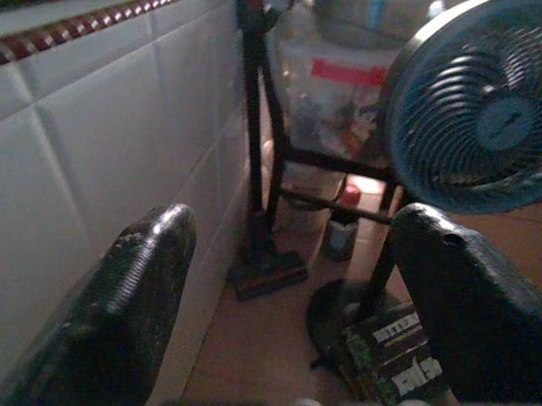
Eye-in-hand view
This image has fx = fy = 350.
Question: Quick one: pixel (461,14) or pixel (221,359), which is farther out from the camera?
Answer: pixel (221,359)

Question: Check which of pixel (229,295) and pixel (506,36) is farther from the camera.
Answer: pixel (229,295)

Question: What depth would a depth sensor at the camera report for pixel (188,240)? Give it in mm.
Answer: 97

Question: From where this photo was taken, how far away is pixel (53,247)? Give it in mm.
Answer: 302

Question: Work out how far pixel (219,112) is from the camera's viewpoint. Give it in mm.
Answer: 631

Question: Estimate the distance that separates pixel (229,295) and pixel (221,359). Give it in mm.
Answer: 163

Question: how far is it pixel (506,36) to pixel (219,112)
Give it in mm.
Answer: 437

